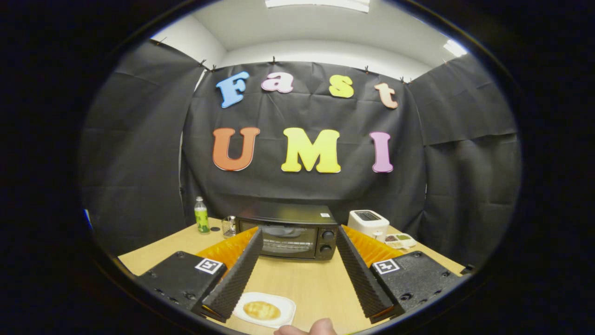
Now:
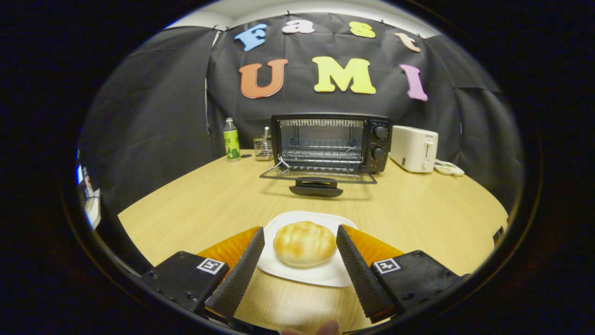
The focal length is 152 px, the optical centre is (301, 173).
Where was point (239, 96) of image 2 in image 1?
[210, 164]
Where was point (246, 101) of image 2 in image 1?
[217, 172]
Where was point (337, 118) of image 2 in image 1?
[291, 226]
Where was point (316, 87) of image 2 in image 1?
[283, 166]
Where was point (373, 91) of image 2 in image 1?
[338, 169]
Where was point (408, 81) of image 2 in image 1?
[376, 152]
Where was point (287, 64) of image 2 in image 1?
[258, 136]
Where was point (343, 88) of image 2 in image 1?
[309, 168]
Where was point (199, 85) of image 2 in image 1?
[175, 139]
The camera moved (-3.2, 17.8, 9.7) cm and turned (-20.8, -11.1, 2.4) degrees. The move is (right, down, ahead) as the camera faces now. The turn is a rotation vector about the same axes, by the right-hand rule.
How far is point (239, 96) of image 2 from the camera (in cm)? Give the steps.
Match in image 1: (210, 164)
Lens distortion: too large to triangulate
Depth ≈ 75.0 cm
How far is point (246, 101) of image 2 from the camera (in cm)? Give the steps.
Match in image 1: (217, 172)
Lens distortion: too large to triangulate
Depth ≈ 75.6 cm
